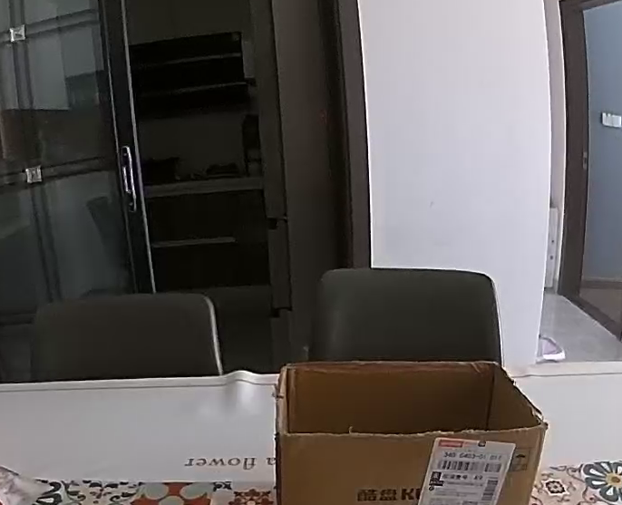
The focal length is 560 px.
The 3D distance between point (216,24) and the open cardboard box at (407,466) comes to 3383 mm.
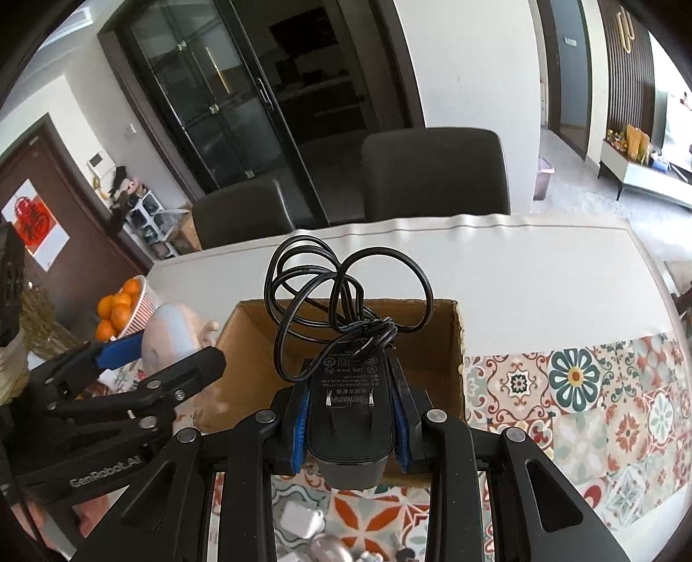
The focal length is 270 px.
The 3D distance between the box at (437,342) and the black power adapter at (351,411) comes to 173 mm.
